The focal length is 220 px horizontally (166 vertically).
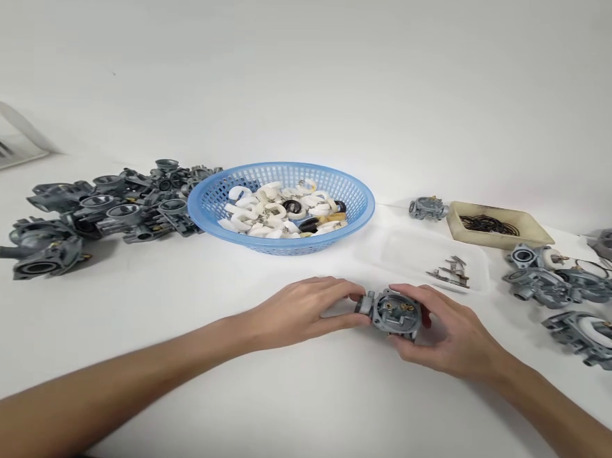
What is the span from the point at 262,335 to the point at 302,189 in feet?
1.15

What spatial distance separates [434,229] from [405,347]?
1.054 feet

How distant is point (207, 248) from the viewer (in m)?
0.39

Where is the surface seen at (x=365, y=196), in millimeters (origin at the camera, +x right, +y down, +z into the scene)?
(104, -75, 360)

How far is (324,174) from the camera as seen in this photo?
44.2 cm

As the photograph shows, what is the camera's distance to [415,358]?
0.20m

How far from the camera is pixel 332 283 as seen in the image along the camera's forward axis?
251mm

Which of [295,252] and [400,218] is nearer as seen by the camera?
[295,252]

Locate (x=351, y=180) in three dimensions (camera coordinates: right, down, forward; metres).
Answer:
(0.089, -0.125, 0.404)

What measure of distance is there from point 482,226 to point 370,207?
0.30m

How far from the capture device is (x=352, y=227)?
29.2 cm

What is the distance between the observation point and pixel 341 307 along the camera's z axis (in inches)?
11.65

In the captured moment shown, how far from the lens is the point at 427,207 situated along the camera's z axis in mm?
413

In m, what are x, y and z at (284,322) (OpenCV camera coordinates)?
(-0.019, 0.124, 0.227)

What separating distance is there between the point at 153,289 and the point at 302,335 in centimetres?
22.6

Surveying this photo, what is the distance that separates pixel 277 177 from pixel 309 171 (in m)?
0.07

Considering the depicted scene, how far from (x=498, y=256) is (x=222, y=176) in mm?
550

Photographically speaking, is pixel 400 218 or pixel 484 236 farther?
pixel 400 218

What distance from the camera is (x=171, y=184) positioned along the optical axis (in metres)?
0.50

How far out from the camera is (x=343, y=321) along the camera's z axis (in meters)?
0.23
